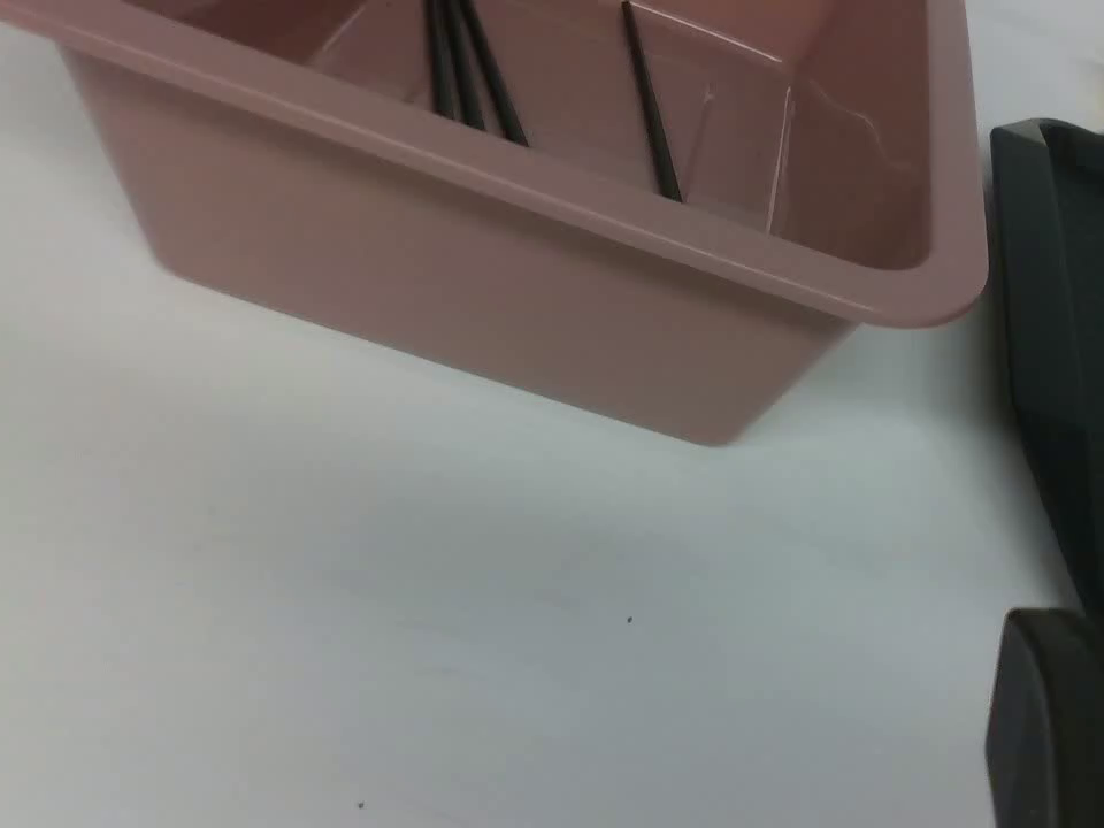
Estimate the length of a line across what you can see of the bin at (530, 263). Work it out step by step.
Physical size ≈ 22.2 cm
Edge pixels: (138, 222), (983, 222)
Size in the image = 983 − 138 = 845 px
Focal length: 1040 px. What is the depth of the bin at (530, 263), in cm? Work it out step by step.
Distance from the camera = focal length × physical size / size in the image = 1040 × 22.2 / 845 = 27.3 cm
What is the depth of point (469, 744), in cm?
23.3
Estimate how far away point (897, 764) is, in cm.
26.2
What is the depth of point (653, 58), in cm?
46.7
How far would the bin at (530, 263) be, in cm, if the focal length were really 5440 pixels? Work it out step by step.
Distance from the camera = focal length × physical size / size in the image = 5440 × 22.2 / 845 = 142.9 cm
